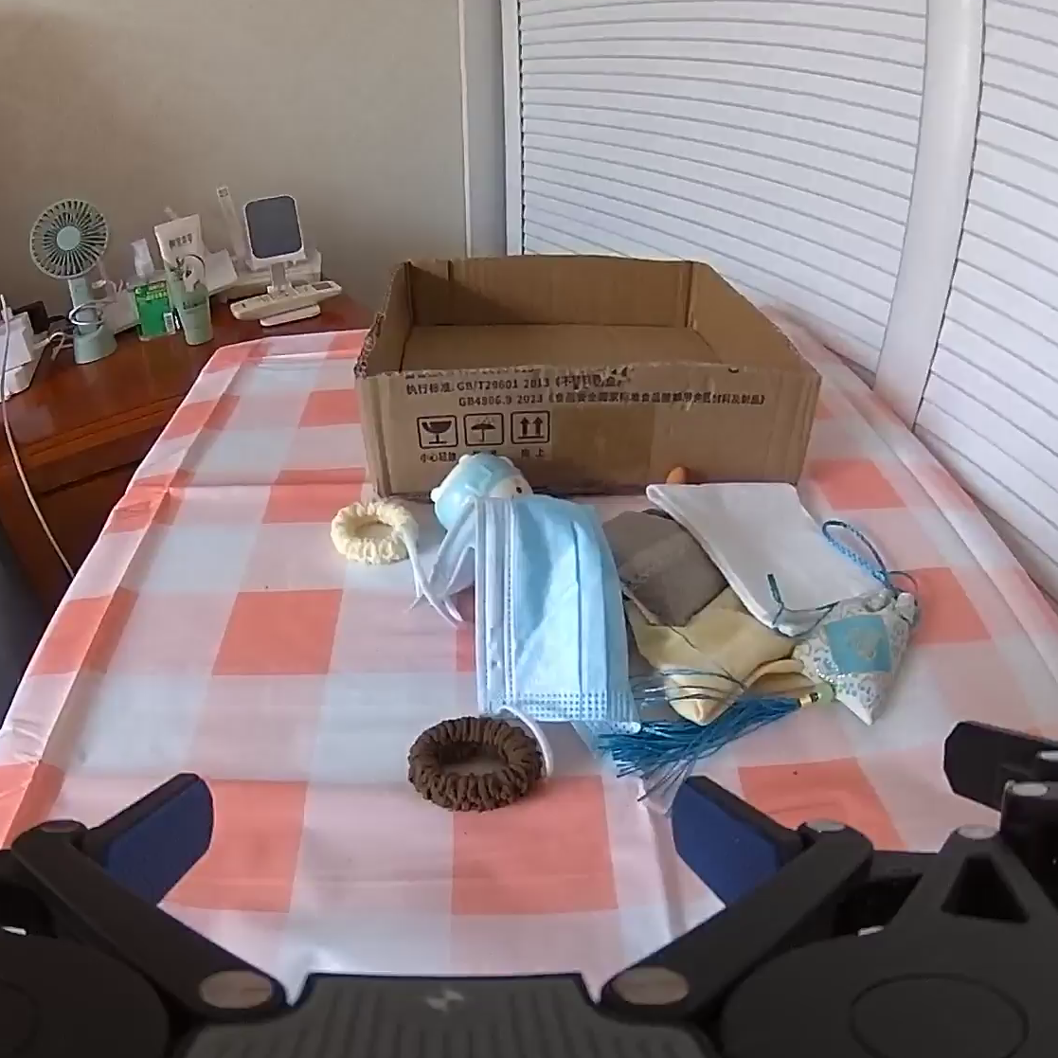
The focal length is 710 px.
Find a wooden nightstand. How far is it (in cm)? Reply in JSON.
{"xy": [112, 396], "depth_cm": 67.2}
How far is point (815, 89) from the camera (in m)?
0.445
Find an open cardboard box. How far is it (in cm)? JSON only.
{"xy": [590, 405], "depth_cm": 34.8}
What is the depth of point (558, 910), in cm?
21.6
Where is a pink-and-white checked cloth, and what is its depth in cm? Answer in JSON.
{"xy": [282, 642], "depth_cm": 32.0}
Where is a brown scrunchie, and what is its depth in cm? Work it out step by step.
Pixel: (476, 765)
Endpoints: (408, 763), (546, 763)
Size in pixels = 546 - 408 = 138 px
Physical size ~ 4.9 cm
Depth = focal length * physical size / size in pixels = 710 * 4.9 / 138 = 25.2 cm
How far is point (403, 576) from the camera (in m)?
0.348
